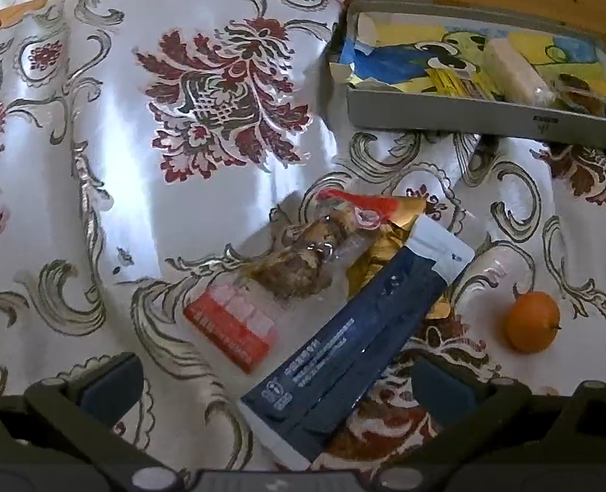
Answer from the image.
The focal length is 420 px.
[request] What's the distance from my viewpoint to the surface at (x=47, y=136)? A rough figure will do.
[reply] Approximately 27 cm.
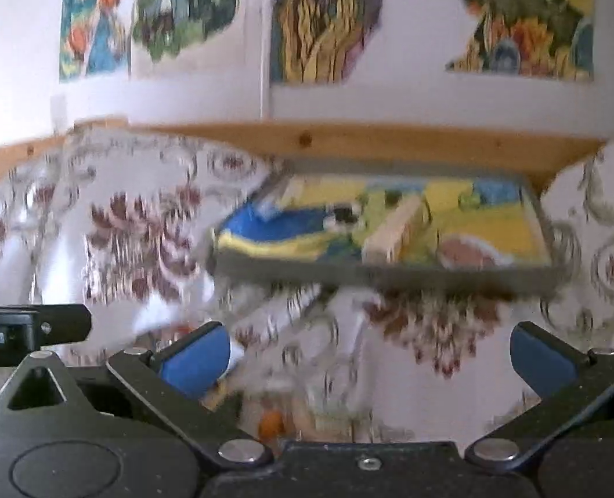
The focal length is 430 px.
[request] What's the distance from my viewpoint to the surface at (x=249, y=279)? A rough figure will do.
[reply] Approximately 46 cm.
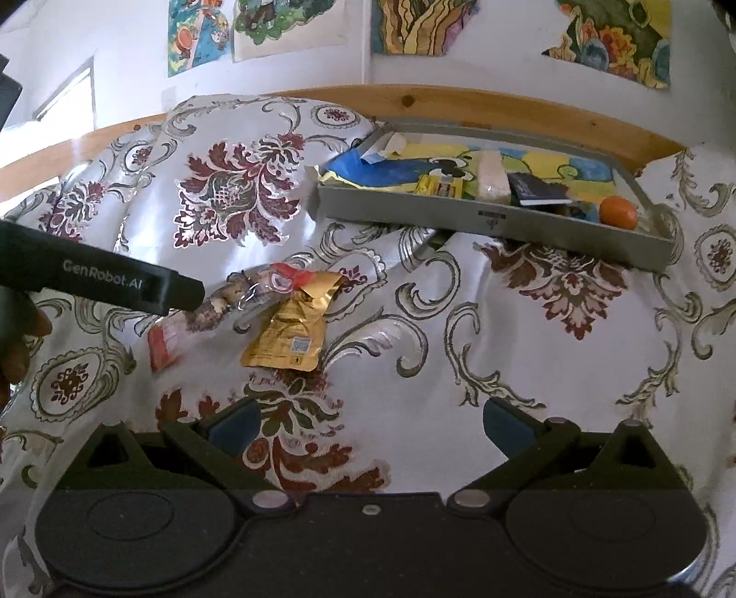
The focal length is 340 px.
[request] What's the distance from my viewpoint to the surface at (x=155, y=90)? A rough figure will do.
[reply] Approximately 63 cm.
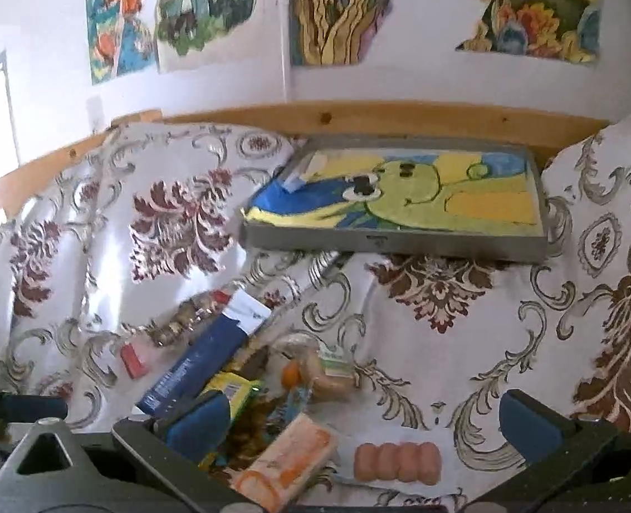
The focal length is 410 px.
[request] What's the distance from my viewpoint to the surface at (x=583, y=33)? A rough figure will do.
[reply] Approximately 49 cm.
